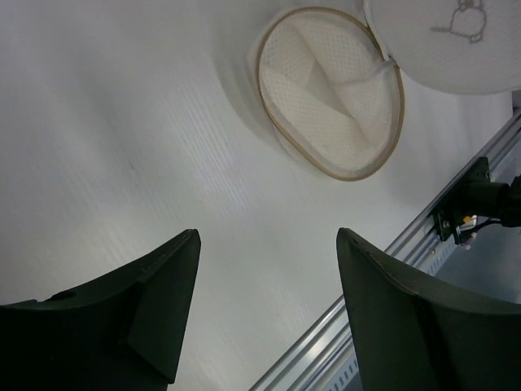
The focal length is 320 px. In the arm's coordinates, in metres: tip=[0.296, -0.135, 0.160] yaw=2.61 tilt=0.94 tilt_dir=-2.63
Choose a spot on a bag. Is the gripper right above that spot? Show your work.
Bag: at (326, 94)
Spot straight below the gripper: (170, 204)
Gap right in the picture ≈ 0.179 m
Gap up in the picture ≈ 0.112 m
Picture right, in the arm's axes = (cos(yaw), sin(yaw)) = (cos(2.61), sin(2.61)) = (-0.862, 0.507)
Picture up, in the arm's axes = (-sin(yaw), cos(yaw)) = (-0.507, -0.862)
Move = gap right · picture right + gap up · picture up = 0.179 · (-0.862, 0.507) + 0.112 · (-0.507, -0.862) = (-0.211, -0.006) m
Target = tip + move = (0.296, -0.135) + (-0.211, -0.006) = (0.085, -0.141) m
Length of the move = √((-0.211)² + (-0.006)²) = 0.211 m
Lined up (within 0.02 m)? 0.211 ≥ 0.02, so no
